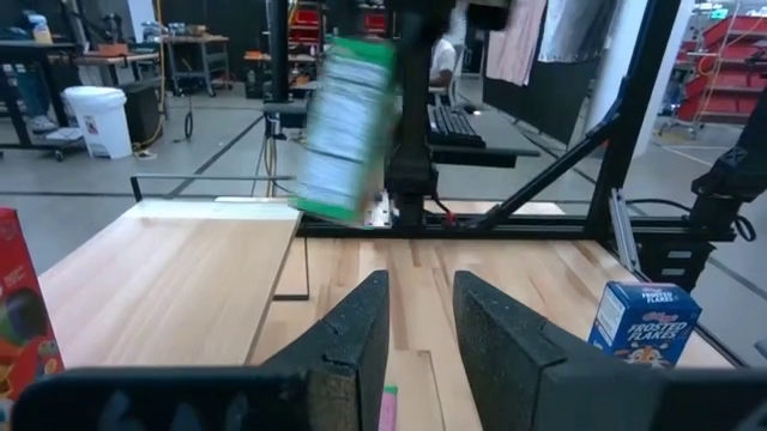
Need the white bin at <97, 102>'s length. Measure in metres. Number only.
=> 0.59
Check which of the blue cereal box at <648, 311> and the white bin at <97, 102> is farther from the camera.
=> white bin
